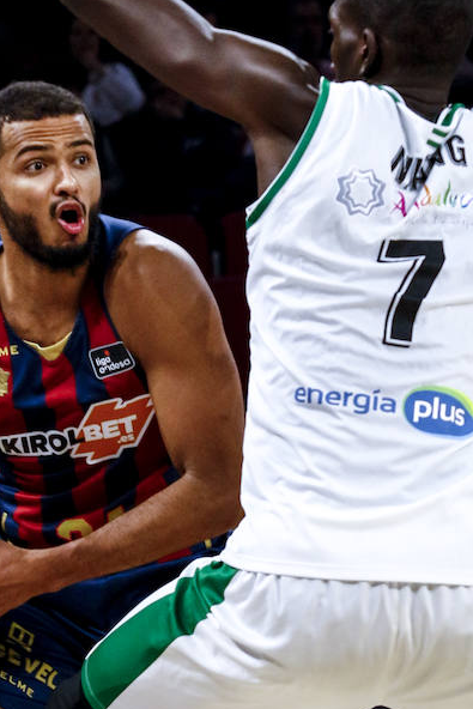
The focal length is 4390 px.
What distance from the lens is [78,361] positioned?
768 cm

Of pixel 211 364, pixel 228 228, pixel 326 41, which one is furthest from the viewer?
pixel 326 41

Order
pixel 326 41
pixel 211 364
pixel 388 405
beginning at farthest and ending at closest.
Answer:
pixel 326 41, pixel 211 364, pixel 388 405

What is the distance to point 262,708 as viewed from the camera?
6173 millimetres

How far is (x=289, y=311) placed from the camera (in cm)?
620

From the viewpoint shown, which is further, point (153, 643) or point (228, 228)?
point (228, 228)

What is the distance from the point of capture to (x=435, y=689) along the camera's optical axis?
20.4 ft

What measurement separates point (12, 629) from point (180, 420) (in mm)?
455

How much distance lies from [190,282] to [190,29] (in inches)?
58.8

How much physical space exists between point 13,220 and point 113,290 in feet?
0.71

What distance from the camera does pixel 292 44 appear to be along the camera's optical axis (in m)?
24.2

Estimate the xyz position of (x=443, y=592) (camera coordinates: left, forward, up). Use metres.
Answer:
(-0.29, 6.06, -0.33)

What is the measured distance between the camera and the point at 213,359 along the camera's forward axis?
7.52 m

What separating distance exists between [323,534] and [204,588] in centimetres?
26

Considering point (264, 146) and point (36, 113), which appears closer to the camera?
point (264, 146)

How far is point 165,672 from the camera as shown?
6.18 meters

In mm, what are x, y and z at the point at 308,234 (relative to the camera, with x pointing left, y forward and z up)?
(-101, 6154, 169)

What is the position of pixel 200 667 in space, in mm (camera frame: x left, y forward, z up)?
(50, 6126, -436)

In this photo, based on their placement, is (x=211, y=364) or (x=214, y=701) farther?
(x=211, y=364)

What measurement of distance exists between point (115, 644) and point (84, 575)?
0.89 m

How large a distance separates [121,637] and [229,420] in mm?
1173

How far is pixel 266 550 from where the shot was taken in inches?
241

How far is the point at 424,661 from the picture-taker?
6.09m
